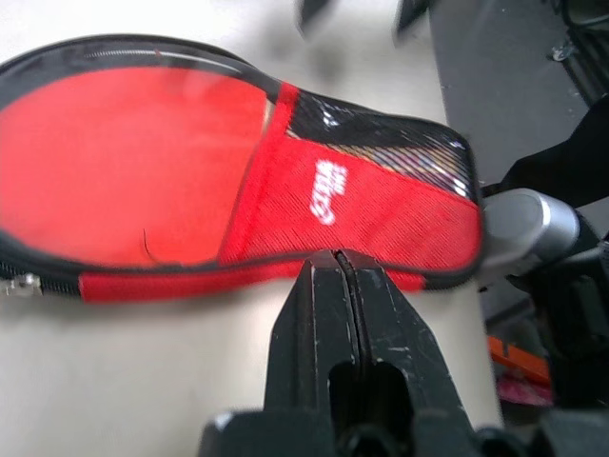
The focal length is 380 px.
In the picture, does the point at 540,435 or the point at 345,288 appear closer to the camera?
the point at 540,435

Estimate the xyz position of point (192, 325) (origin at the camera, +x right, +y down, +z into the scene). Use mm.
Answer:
(-50, 42, 166)

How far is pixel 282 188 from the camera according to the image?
0.178m

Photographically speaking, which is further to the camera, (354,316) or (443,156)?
(443,156)

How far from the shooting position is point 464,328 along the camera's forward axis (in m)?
0.178

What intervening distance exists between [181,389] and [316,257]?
103mm

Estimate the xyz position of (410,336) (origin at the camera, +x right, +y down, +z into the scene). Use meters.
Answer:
(0.018, 0.018, 0.064)

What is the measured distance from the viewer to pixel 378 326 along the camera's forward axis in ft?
0.213

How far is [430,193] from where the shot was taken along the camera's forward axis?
19.1cm

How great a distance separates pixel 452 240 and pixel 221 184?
4.53 inches

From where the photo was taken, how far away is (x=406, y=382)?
0.057 m

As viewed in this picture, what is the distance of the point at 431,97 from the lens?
0.271 metres

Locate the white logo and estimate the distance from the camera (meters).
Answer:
[327, 191], 0.179 meters

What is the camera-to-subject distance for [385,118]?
0.216 meters

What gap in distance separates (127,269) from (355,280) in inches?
4.45

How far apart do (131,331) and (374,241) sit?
114 millimetres

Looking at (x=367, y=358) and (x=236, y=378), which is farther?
(x=236, y=378)

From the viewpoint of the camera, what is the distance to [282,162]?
0.611 feet
